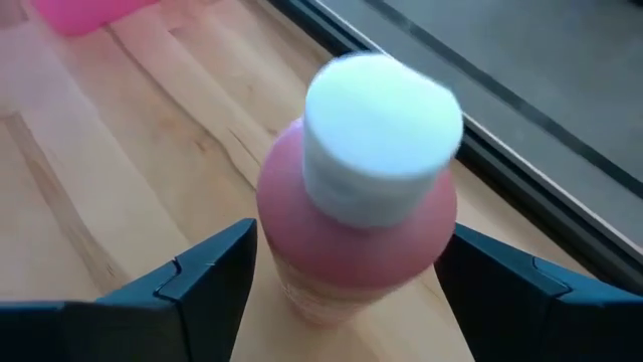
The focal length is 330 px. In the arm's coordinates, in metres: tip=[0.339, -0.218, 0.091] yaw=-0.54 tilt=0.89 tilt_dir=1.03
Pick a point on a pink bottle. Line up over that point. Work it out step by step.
Pink bottle: pixel (354, 217)
Where the gripper would land: (351, 233)
Error right in the picture ≈ -0.003 m
Error up in the picture ≈ -0.014 m (measured in the arm's xy plane; from this camera angle, the point appears above the landing spot)
Picture right, in the arm's axes = (cos(yaw), sin(yaw)) = (cos(-0.54), sin(-0.54)) = (0.858, -0.514)
Picture up, in the arm's axes = (-sin(yaw), cos(yaw)) = (0.514, 0.858)
Move = error right · picture right + error up · picture up = -0.003 · (0.858, -0.514) + (-0.014) · (0.514, 0.858) = (-0.010, -0.010) m
New position = tip + move = (0.339, -0.218) + (-0.010, -0.010) = (0.329, -0.228) m
Length of the move = √((-0.010)² + (-0.010)²) = 0.014 m
Lined up before moving (within 0.02 m)? 0.014 < 0.02, so yes
